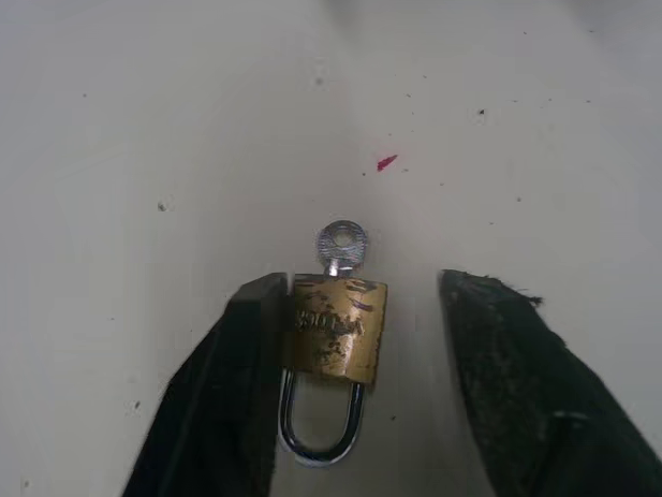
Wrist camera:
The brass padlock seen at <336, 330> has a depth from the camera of 0.092 m.
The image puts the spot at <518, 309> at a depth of 0.080 m.
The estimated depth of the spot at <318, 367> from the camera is 0.090 m.
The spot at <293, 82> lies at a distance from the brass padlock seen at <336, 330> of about 0.082 m.
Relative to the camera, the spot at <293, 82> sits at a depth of 0.133 m.
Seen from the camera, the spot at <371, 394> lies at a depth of 0.097 m.
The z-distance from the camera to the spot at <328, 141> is 0.124 m.
